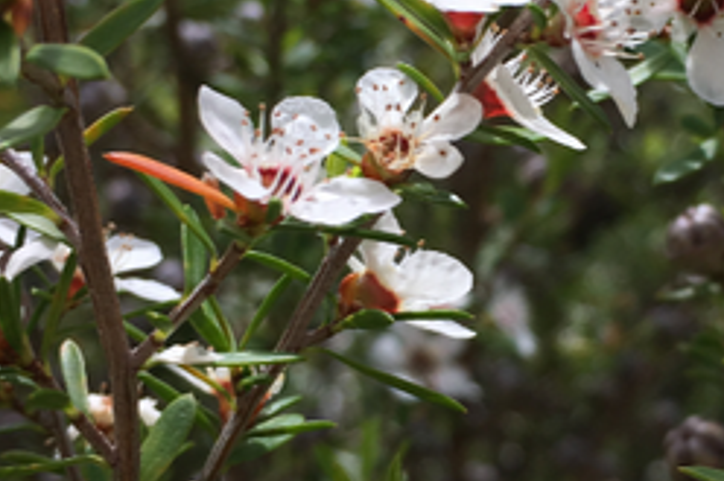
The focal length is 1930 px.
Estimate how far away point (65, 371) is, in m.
0.144
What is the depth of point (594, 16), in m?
0.140
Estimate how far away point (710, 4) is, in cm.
16.0
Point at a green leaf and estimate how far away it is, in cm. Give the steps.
Location: (398, 383)
Opposite edges: (322, 351), (465, 409)
Size in the image = sqrt((465 - 322)^2 + (409 - 351)^2) = 154 px
Physical size ≈ 1.1 cm
Distance from the camera = focal length * physical size / size in the image = 1930 * 1.1 / 154 = 13.8 cm
